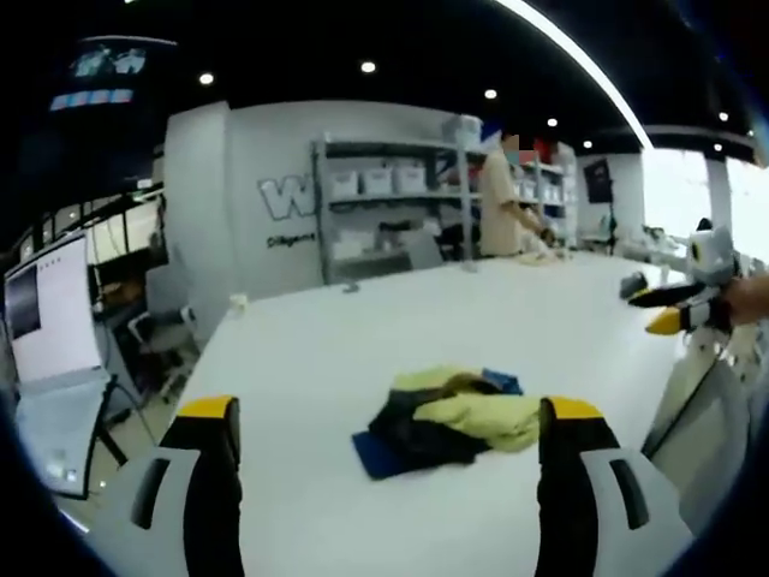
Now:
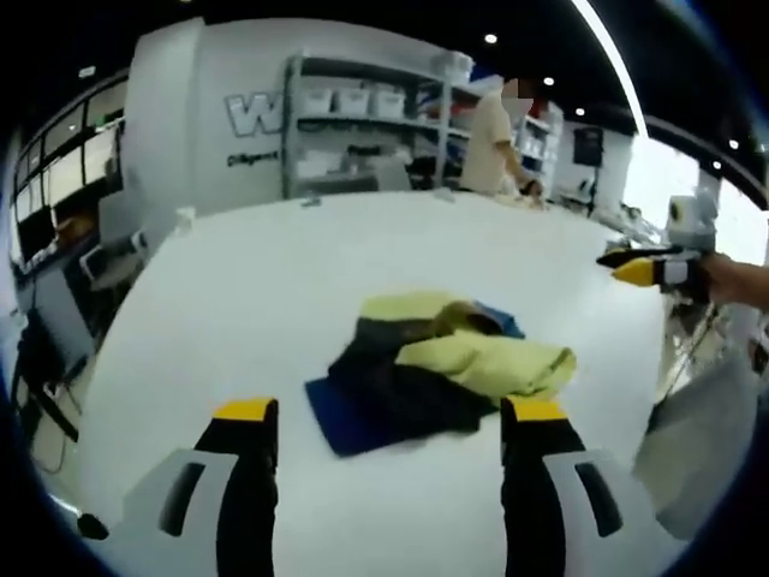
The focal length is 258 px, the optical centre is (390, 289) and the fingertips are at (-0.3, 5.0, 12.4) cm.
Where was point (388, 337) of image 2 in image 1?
[408, 401]
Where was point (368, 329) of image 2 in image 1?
[395, 397]
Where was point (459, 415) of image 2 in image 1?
[459, 452]
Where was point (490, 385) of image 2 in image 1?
[481, 430]
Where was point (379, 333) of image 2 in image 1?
[402, 399]
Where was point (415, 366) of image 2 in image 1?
[425, 419]
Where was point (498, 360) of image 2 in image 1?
[487, 412]
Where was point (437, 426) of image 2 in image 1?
[444, 459]
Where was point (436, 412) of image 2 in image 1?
[442, 450]
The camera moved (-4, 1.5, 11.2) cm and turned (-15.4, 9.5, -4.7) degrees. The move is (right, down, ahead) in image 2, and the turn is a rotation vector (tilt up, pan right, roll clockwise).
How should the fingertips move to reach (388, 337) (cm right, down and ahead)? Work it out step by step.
Match in image 1: (408, 401)
Lens distortion: small
With the camera's turn undone = (408, 401) rotated by (15.4, -9.5, 4.7) degrees = (359, 325)
Parallax in x = 359 − 388 = -29 px
Pixels from centre = 359 − 390 = -31 px
Depth = (focal length × move right − pixels from centre × move ahead) / parallax = (258 × (-4) − (-31) × 11.2) / (-29) = (-1032 − (-347.2)) / (-29) = -684.8 / (-29) = 23.6 cm
Right of the camera = (x − centre x) × depth / focal length = (388 − 390) × 23.6 / 258 = -0.2 cm
Down from the camera = (y − centre y) × depth / focal length = (337 − 289) × 23.6 / 258 = 4.4 cm
From the fingertips = (right, down, depth) − fingertips = (-0.2, 4.4, 23.6) − (-0.3, 5.0, 12.4) = (0.1, -0.6, 11.2) cm
Is that point where the fingertips would close? no
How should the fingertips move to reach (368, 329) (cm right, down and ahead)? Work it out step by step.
Match in image 1: (395, 397)
Lens distortion: small
With the camera's turn undone = (395, 397) rotated by (15.4, -9.5, 4.7) degrees = (347, 321)
Parallax in x = 347 − 368 = -21 px
Pixels from centre = 347 − 390 = -43 px
Depth = (focal length × move right − pixels from centre × move ahead) / parallax = (258 × (-4) − (-43) × 11.2) / (-21) = (-1032 − (-481.6)) / (-21) = -550.4 / (-21) = 26.2 cm
Right of the camera ≈ -2.2 cm
Down from the camera ≈ 4.2 cm
From the fingertips = (right, down, depth) − fingertips = (-2.2, 4.2, 26.2) − (-0.3, 5.0, 12.4) = (-1.9, -0.8, 13.8) cm
Is that point where the fingertips would close? no
